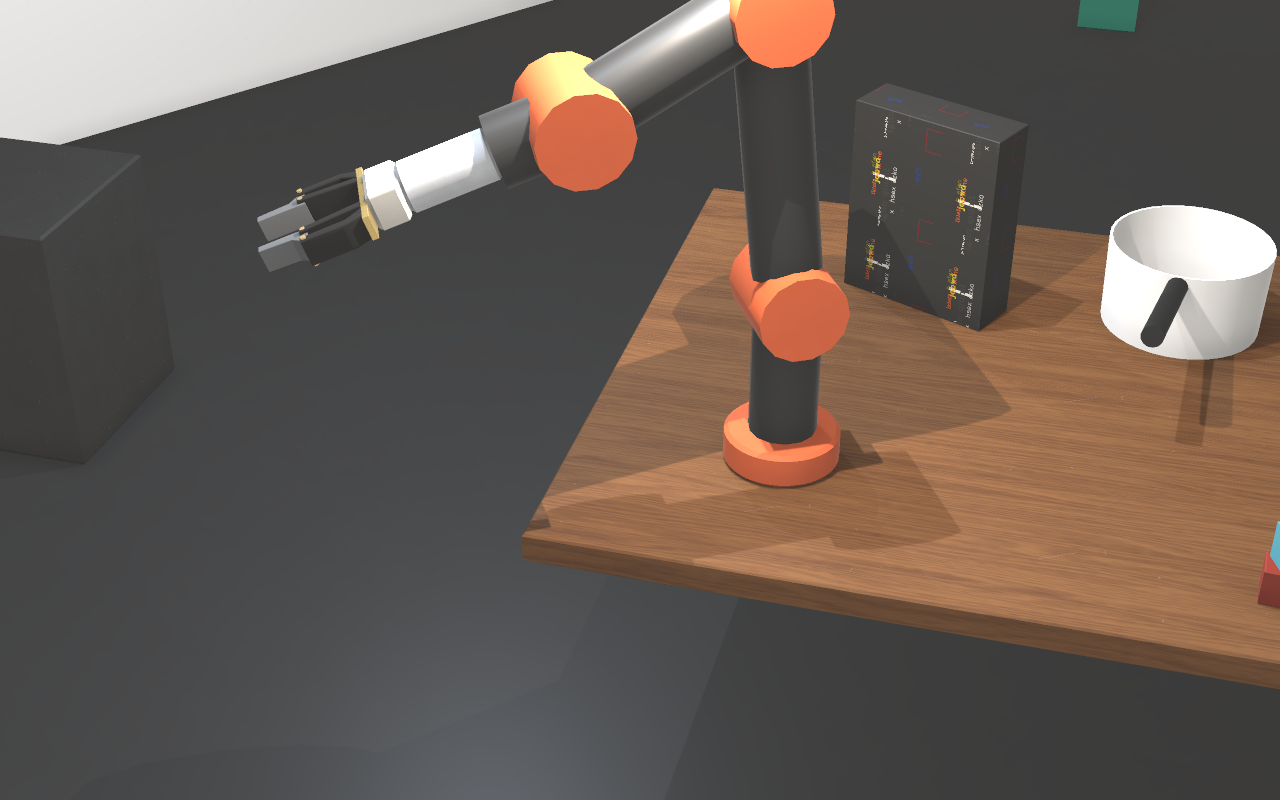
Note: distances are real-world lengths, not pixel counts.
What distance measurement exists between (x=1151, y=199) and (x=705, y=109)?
968 mm

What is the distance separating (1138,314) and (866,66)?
2.388m

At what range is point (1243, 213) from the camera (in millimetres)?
3605

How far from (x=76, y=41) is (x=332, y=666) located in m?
1.865

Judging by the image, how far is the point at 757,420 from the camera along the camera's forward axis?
1.739 meters

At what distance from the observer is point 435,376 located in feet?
10.174

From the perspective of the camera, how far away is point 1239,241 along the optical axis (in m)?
2.006

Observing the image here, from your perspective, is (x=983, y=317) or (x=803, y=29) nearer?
(x=803, y=29)

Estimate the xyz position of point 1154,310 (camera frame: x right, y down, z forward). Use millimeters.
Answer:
(497, -86, 1795)

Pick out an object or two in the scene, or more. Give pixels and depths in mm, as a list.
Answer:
- pot [1199,303]: 1897 mm

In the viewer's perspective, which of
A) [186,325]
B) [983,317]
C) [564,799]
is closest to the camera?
[983,317]

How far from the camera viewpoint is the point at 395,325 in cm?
324.3

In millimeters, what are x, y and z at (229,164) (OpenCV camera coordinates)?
(-837, -480, 3793)

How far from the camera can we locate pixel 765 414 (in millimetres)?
1728

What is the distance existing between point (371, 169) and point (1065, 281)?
88.5 cm

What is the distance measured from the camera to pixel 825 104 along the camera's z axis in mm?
4047

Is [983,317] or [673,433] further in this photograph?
[983,317]

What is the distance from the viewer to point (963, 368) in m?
1.920
